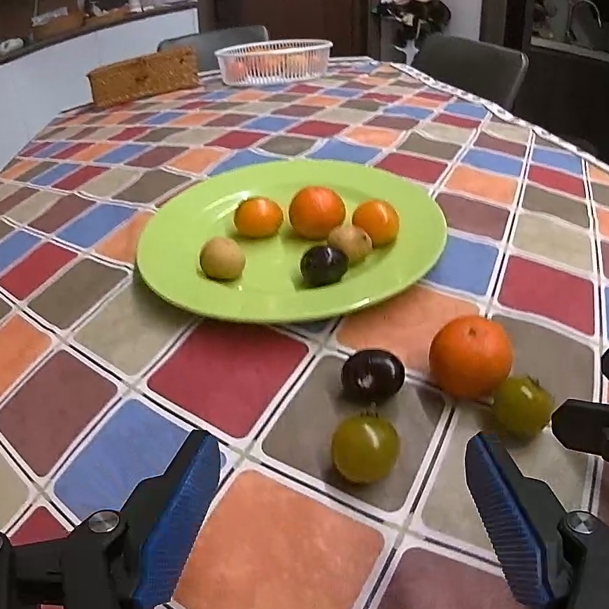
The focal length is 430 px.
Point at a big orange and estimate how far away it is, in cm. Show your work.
Location: (470, 353)
Edges: (471, 316), (471, 398)
Size in the image = 398 − 316 = 82 px
True size ≈ 3.8 cm
Depth = focal length × true size ÷ size in the image = 430 × 3.8 ÷ 82 = 19.9 cm
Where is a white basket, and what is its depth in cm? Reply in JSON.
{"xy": [275, 60], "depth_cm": 75.7}
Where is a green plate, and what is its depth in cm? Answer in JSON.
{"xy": [271, 294], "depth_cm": 24.5}
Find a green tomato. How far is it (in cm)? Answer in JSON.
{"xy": [523, 404], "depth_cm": 17.3}
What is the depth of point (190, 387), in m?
0.208
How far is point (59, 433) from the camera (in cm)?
18.3
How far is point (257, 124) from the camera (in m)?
0.538
